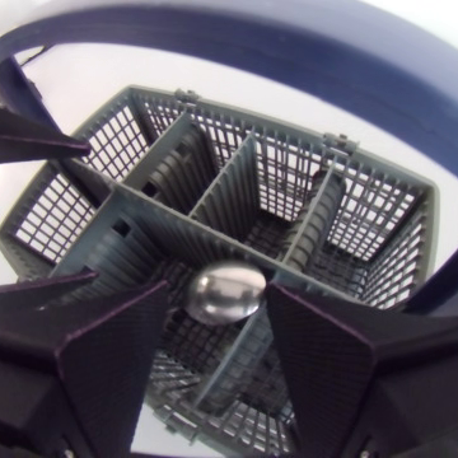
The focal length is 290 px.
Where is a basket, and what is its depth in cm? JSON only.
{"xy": [336, 202], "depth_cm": 15.0}
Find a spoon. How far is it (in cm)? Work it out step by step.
Location: (223, 293)
Edges: (224, 261), (224, 325)
Apparent size = 325 − 261 = 64 px
True size ≈ 2.7 cm
Distance from the camera = focal length × true size ÷ apparent size = 290 × 2.7 ÷ 64 = 12.2 cm
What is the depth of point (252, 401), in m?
0.174
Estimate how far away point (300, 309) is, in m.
0.077
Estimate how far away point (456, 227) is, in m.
0.216
